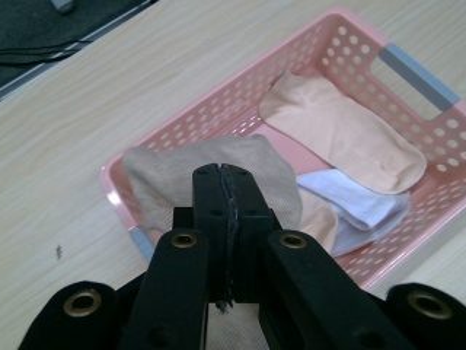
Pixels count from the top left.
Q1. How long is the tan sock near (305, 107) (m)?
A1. 0.179

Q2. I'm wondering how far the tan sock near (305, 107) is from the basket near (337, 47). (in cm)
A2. 7.0

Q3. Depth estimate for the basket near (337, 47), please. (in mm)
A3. 341

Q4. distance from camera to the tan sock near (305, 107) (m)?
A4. 0.368

